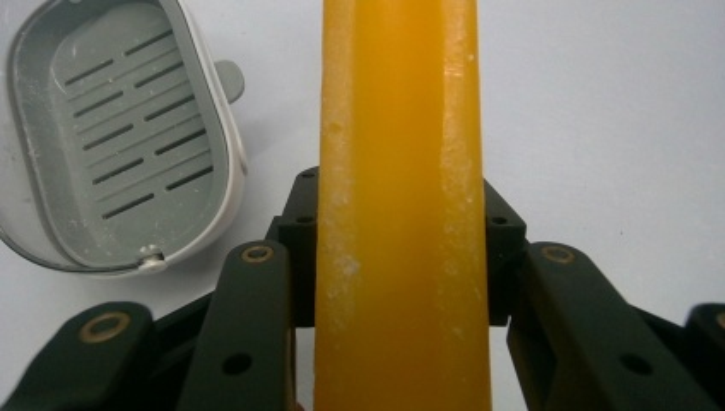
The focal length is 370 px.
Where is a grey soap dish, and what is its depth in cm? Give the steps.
Position in the image: (118, 142)
Edges: (7, 138), (238, 138)
Apparent size = 238 − 7 = 231 px
True size ≈ 9.3 cm
Distance = focal length × true size / apparent size = 370 × 9.3 / 231 = 14.9 cm
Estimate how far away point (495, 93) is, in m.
0.22
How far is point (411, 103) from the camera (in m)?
0.08
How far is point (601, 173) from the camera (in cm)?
22.0
